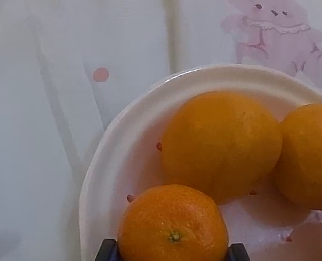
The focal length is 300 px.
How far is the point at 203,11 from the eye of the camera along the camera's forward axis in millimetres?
227

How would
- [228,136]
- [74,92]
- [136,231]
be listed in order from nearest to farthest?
[136,231], [228,136], [74,92]

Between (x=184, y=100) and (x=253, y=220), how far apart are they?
8.2 cm

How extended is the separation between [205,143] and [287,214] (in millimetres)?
84

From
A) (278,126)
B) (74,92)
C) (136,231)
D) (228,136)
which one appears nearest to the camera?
(136,231)

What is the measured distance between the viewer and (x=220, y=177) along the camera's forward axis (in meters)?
0.138

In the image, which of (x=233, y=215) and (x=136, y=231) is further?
(x=233, y=215)

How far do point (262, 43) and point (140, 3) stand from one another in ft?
0.322

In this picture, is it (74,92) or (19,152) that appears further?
(74,92)

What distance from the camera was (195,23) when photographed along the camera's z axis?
21.9 centimetres

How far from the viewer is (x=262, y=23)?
0.760 feet

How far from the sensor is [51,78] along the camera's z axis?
0.184 meters

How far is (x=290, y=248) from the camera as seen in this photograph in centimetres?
16.3

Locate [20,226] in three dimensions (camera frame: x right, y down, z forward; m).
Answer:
(-0.075, 0.048, 0.143)

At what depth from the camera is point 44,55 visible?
7.48 inches

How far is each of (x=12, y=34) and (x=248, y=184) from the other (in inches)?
7.27

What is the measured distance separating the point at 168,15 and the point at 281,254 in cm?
18.3

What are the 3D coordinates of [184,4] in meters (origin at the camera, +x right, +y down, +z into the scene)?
(0.017, -0.100, 0.225)

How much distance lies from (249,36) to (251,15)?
2.7 cm

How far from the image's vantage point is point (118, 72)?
192mm

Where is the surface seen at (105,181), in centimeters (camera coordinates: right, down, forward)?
(-2.8, 2.5, 15.1)

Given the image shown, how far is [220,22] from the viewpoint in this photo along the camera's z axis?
22.5cm

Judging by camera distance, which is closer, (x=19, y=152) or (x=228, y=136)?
(x=228, y=136)
